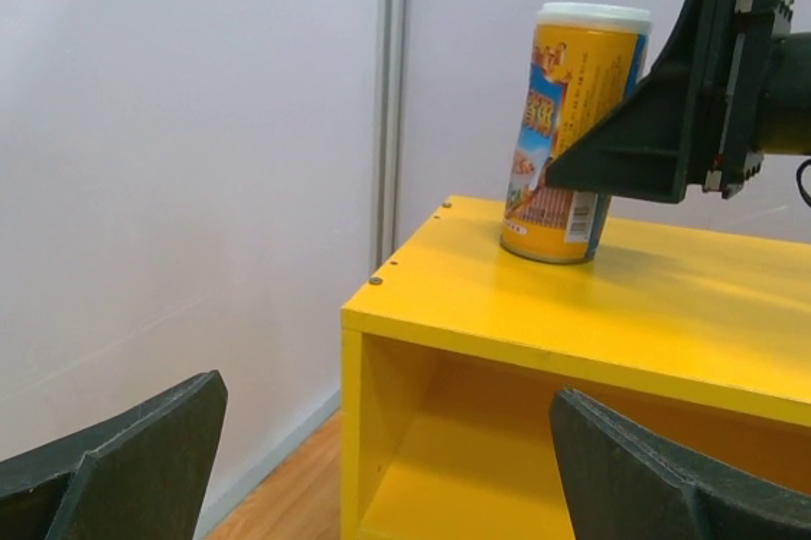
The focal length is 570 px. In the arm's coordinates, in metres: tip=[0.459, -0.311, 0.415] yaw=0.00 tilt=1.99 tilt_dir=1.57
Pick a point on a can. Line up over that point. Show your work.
Can: at (589, 46)
Going straight down, the gripper lands at: (385, 523)
Offset right in the picture ≈ 0.104 m
Offset up in the picture ≈ 0.207 m
Picture right, in the arm's axes = (cos(yaw), sin(yaw)) = (cos(0.00), sin(0.00)) = (1.000, 0.000)
Picture up, in the arm's axes = (-sin(yaw), cos(yaw)) = (0.000, 1.000)
Move = offset right * picture right + offset up * picture up = 0.104 * (1.000, 0.000) + 0.207 * (0.000, 1.000) = (0.104, 0.207) m
Goal = tip + move = (0.459, -0.311) + (0.104, 0.207) = (0.563, -0.104) m
Length of the move = sqrt(0.104^2 + 0.207^2) = 0.232 m
Lined up already (within 0.02 m)? 0.232 >= 0.02, so no
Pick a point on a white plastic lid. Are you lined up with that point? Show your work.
White plastic lid: at (634, 20)
Going straight down, the gripper lands at: (385, 523)
Offset right in the picture ≈ 0.126 m
Offset up in the picture ≈ 0.210 m
Picture right, in the arm's axes = (cos(yaw), sin(yaw)) = (cos(0.00), sin(0.00)) = (1.000, 0.000)
Picture up, in the arm's axes = (-sin(yaw), cos(yaw)) = (0.000, 1.000)
Move = offset right * picture right + offset up * picture up = 0.126 * (1.000, 0.000) + 0.210 * (0.000, 1.000) = (0.126, 0.210) m
Goal = tip + move = (0.459, -0.311) + (0.126, 0.210) = (0.585, -0.101) m
Length of the move = sqrt(0.126^2 + 0.210^2) = 0.245 m
Lined up (within 0.02 m)? 0.245 >= 0.02, so no
